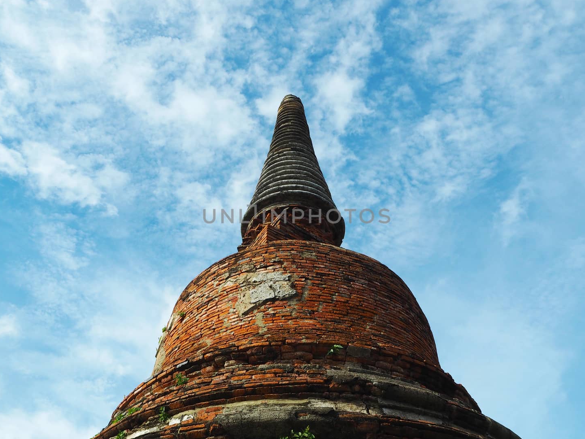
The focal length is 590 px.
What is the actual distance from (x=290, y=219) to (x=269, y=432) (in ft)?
16.9

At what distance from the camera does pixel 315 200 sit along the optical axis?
937 centimetres

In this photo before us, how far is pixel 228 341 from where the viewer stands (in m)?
5.56

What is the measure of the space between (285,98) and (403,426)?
964cm

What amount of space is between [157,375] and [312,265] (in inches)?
75.7

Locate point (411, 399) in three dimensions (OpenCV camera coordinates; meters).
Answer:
(0.96, 1.45, 4.80)

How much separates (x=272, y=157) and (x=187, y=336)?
199 inches

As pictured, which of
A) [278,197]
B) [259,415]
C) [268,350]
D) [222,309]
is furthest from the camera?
[278,197]

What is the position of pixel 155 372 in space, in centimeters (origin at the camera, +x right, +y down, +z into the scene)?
(-144, 161, 631)

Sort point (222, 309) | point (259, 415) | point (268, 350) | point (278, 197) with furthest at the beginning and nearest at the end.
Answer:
1. point (278, 197)
2. point (222, 309)
3. point (268, 350)
4. point (259, 415)

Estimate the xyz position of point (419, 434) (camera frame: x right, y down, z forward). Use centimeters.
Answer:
(94, 158, 439)

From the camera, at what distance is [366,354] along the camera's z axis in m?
5.20

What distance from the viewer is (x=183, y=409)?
4693 mm

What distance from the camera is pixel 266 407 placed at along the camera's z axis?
4.38 metres

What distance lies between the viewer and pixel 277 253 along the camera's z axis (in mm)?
6477

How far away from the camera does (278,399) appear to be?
457 cm

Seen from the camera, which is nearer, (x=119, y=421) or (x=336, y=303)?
(x=119, y=421)

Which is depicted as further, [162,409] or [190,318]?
[190,318]

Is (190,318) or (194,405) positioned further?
(190,318)

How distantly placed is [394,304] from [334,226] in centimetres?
327

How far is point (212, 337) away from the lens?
5.80 metres

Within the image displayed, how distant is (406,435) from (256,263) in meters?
2.66

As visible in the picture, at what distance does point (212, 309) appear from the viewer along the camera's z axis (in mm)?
6184
